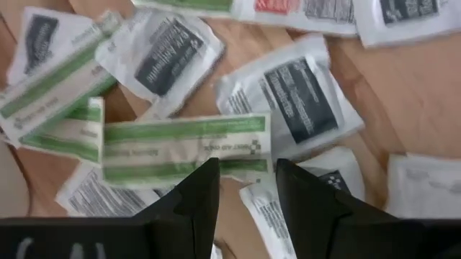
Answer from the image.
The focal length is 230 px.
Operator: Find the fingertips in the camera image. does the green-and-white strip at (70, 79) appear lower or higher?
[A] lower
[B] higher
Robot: B
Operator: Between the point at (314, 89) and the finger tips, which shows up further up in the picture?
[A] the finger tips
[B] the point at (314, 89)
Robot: B
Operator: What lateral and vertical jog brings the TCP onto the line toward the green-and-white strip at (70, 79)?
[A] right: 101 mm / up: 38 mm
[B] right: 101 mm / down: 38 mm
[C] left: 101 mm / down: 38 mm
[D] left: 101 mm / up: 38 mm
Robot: D
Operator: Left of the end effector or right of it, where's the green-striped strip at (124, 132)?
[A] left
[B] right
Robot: A
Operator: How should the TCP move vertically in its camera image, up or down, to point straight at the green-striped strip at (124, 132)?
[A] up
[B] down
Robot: A
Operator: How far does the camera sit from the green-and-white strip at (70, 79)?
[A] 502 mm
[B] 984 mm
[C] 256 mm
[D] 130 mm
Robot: D
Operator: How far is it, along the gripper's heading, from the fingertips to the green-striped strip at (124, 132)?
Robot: 19 mm
